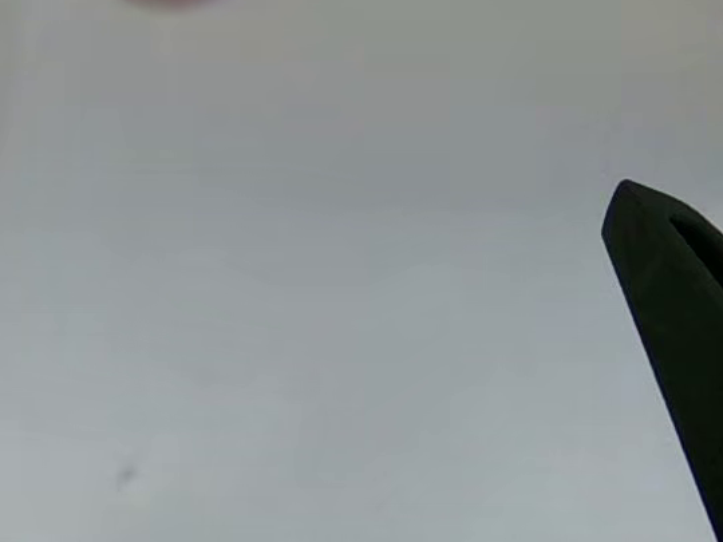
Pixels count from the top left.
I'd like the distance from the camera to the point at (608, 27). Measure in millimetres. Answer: Looking through the camera, the point at (608, 27) is about 456 mm away.
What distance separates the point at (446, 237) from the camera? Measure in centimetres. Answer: The depth of the point at (446, 237) is 36.1 cm.
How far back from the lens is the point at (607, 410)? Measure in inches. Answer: Measured from the camera, the point at (607, 410) is 13.1 in away.
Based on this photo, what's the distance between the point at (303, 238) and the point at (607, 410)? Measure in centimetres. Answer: From the point at (303, 238) to the point at (607, 410) it is 12.7 cm.
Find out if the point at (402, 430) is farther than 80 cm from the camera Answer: no
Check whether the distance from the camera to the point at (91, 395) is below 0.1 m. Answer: no
